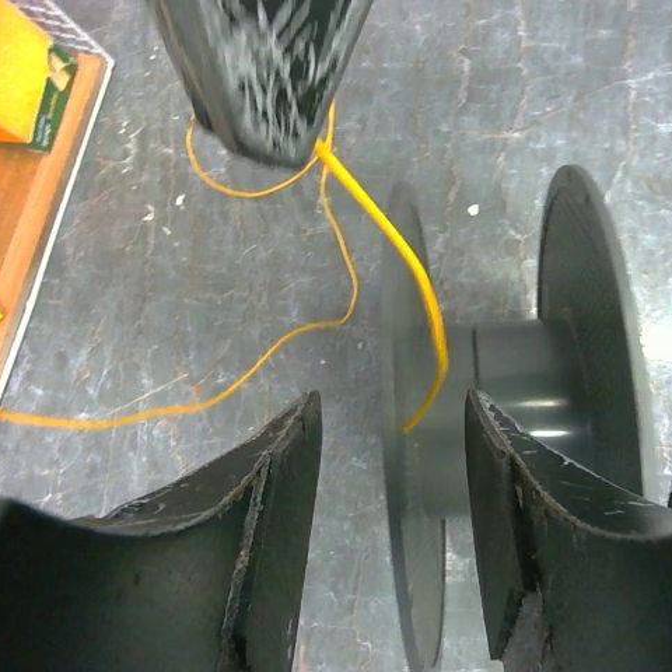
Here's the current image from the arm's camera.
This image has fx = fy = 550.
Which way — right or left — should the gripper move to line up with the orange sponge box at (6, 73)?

Left

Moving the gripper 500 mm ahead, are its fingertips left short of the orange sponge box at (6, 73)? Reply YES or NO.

NO

